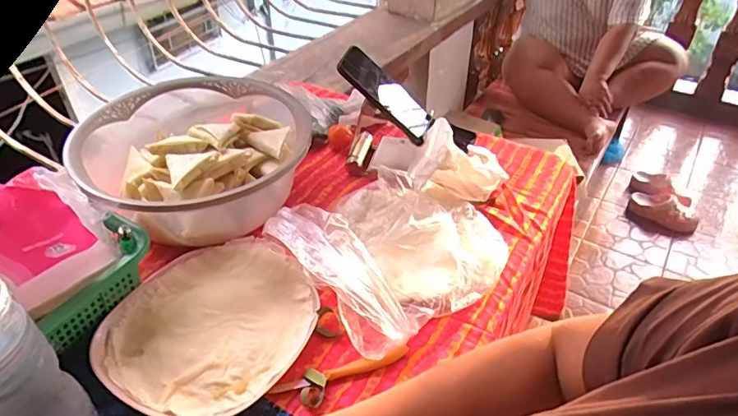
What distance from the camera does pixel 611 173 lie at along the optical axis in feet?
7.072

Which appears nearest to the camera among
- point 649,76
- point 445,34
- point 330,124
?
point 330,124

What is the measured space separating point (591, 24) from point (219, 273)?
1.725 m

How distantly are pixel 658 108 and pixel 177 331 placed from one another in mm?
2509

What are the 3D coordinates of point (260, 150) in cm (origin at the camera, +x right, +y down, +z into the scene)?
(-14.9, -8.0, 67.1)

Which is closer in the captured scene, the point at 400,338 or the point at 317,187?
the point at 400,338

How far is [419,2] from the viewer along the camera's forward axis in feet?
4.714

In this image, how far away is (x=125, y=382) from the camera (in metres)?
0.481

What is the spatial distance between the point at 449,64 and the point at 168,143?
1161 millimetres

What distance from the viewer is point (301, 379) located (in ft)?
1.634

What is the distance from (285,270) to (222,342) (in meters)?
0.111

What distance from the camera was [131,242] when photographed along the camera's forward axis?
1.733 ft

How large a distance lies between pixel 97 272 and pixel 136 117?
63.4 centimetres

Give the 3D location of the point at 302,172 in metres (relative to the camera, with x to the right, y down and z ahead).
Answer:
(-0.106, -0.057, 0.771)

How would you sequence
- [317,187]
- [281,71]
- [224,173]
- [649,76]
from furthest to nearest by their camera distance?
[649,76], [281,71], [317,187], [224,173]

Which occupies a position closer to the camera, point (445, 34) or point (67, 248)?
point (67, 248)

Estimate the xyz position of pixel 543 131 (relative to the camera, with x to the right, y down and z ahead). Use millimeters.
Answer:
(621, -270, 1730)

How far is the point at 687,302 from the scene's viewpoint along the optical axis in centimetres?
27.7

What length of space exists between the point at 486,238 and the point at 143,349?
41.3 centimetres

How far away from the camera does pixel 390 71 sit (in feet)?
4.286

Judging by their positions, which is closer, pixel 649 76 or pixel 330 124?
pixel 330 124

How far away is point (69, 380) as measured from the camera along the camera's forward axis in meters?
0.435

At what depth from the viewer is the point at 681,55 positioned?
187.7 cm
